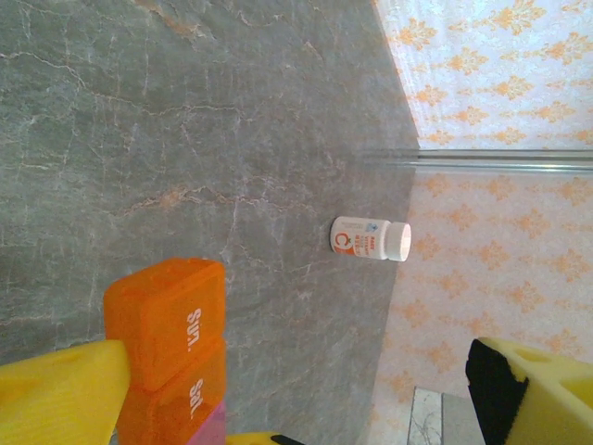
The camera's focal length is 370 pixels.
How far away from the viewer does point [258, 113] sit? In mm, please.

About 283 mm.

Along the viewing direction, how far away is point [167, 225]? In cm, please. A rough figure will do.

Roughly 22 cm from the viewpoint.

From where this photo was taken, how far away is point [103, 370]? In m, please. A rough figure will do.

Looks like 0.08 m.

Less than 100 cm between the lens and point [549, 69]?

Yes

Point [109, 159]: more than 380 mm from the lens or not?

No

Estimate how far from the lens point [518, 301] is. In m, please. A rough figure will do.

Its depth is about 0.66 m.

